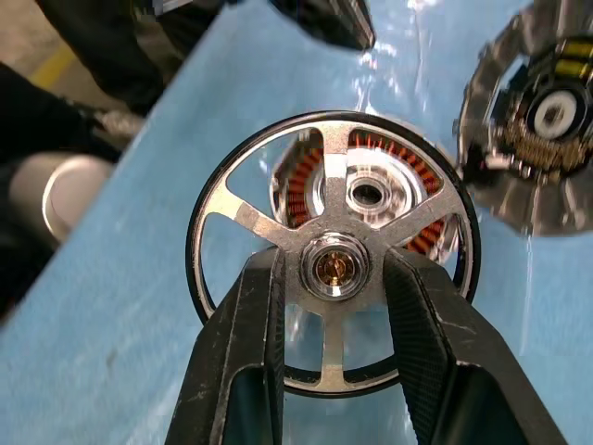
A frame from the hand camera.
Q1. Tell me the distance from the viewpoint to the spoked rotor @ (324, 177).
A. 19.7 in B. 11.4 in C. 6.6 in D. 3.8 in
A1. D. 3.8 in

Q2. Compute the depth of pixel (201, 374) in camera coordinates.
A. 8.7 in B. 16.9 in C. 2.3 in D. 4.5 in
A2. C. 2.3 in

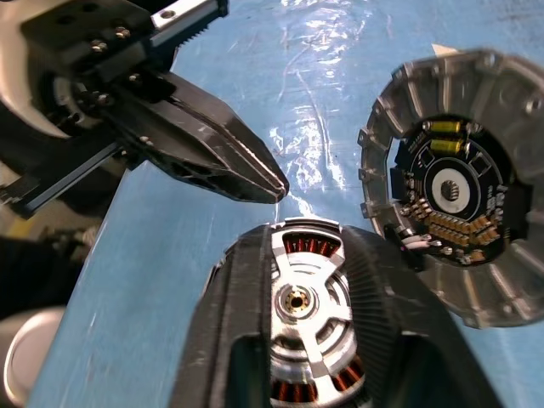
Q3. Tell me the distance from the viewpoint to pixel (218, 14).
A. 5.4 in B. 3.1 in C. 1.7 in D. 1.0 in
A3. A. 5.4 in

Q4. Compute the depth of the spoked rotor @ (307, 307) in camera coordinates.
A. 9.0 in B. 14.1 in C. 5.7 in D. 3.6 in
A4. C. 5.7 in

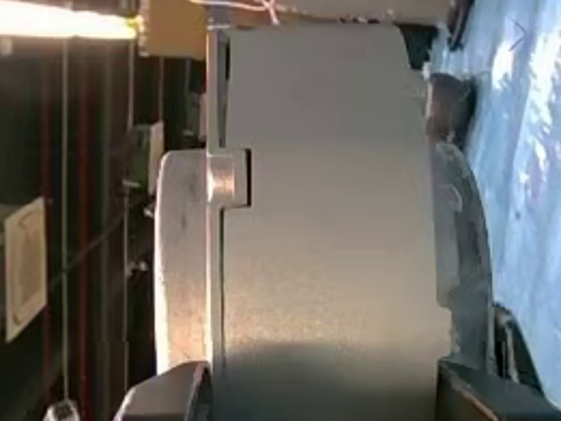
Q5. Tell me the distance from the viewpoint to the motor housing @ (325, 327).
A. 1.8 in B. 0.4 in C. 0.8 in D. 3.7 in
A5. D. 3.7 in

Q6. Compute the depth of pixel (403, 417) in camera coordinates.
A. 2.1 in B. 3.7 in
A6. B. 3.7 in

